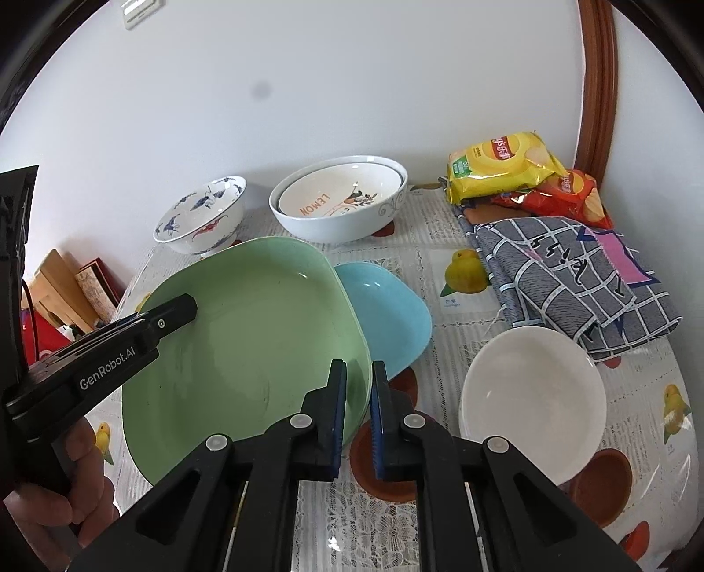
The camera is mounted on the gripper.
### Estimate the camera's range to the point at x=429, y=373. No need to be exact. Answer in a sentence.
From the look of it, the point at x=429, y=373 is 9 inches from the camera.

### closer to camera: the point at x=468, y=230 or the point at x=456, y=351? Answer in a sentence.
In this photo, of the point at x=468, y=230 and the point at x=456, y=351, the one closer to the camera is the point at x=456, y=351.

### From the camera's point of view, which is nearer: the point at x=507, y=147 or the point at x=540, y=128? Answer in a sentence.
In the comparison between the point at x=507, y=147 and the point at x=540, y=128, the closer to the camera is the point at x=507, y=147.

